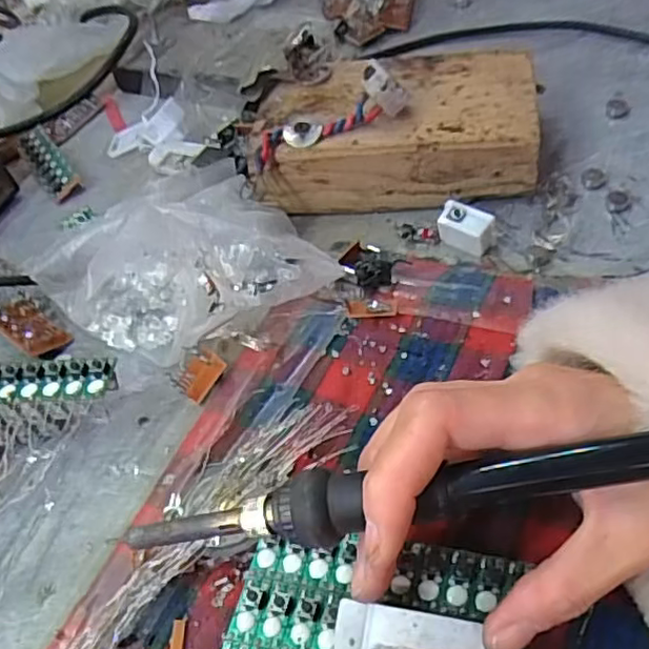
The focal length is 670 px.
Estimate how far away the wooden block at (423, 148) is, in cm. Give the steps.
Edges: (249, 146), (542, 121)
Actual size ≈ 15.5 cm
Size in pixels = √((542 − 249)² + (146 − 121)²) = 294 px
Depth = focal length × actual size ÷ size in pixels = 670 × 15.5 ÷ 294 = 35.3 cm
